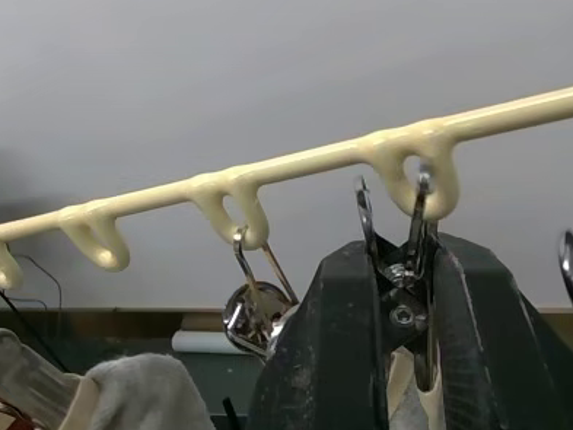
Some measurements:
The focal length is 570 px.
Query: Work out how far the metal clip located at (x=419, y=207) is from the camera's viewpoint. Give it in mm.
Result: Around 105 mm.
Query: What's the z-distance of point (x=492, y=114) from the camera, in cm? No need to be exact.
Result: Roughly 10 cm.
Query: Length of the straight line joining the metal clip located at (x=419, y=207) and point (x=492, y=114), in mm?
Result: Somewhere around 22 mm.
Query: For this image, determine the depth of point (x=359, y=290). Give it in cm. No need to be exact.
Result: It's roughly 8 cm from the lens.
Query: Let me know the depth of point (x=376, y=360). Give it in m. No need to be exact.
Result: The depth is 0.07 m.
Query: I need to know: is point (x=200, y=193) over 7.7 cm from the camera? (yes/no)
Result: Yes.
